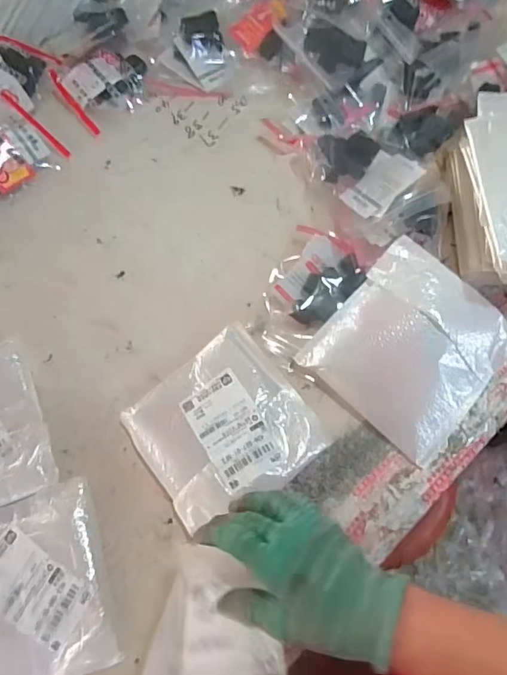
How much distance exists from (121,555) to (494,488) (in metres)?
1.13

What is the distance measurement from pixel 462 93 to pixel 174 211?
1.426ft

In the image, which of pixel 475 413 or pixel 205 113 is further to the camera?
pixel 205 113

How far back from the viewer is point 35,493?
54.3 centimetres

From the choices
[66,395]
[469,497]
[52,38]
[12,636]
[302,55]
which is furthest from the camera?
[469,497]

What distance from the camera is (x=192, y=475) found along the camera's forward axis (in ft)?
1.76

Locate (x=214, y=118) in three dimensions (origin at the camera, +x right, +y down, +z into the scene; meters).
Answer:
(-0.059, -0.337, 0.735)

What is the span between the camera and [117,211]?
0.69 m

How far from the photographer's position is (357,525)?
0.53 meters

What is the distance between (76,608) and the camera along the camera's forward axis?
0.50m

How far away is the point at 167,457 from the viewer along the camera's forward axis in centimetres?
54.8

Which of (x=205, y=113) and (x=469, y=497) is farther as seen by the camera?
(x=469, y=497)

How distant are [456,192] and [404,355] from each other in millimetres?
256

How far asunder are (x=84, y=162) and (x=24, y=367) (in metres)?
0.32

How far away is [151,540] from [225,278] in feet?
1.11

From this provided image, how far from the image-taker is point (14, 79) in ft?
2.44

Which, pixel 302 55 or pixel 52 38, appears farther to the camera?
pixel 52 38

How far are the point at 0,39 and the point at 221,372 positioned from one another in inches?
25.26

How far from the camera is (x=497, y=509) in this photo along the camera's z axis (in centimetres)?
128.6

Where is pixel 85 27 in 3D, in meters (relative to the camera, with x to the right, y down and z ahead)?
(-0.276, -0.509, 0.783)

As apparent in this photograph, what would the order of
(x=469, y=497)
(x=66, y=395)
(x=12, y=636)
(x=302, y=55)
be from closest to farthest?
(x=12, y=636) < (x=66, y=395) < (x=302, y=55) < (x=469, y=497)

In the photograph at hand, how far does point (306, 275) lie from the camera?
0.61m

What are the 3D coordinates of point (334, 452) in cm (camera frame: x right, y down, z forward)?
(9.5, 13.6, 56.2)
